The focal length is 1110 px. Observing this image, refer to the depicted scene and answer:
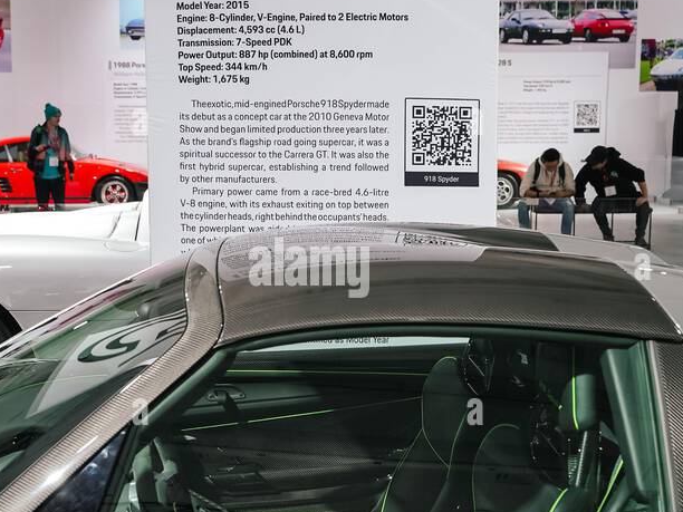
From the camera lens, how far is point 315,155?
15.4 feet

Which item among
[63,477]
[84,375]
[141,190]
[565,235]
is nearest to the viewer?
[63,477]

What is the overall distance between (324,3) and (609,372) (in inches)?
121

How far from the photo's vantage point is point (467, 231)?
8.49 feet

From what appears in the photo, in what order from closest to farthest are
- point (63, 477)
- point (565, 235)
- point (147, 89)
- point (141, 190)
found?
point (63, 477), point (565, 235), point (147, 89), point (141, 190)

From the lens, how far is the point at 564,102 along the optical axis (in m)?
17.2

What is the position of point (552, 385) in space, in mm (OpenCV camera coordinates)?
(377, 232, 1979)

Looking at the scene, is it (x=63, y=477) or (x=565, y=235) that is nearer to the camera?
(x=63, y=477)

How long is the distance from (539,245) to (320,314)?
0.72m

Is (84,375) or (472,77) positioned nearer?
(84,375)

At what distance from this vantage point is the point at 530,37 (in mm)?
17380

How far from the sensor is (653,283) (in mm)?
2075

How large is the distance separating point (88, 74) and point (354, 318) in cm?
1556

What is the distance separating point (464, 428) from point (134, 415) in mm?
645

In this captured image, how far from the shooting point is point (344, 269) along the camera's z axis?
82.2 inches

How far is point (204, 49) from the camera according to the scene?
15.3 ft

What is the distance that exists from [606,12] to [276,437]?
16519mm

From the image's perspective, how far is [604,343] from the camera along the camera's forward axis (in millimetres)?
1868

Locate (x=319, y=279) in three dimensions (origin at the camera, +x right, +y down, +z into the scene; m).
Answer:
(-0.04, 0.04, 2.02)

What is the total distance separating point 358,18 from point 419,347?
7.94 ft

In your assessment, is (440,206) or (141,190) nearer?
(440,206)

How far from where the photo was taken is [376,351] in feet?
8.48

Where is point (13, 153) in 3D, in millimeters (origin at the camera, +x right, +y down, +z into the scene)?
(-4590, -1433, 15497)
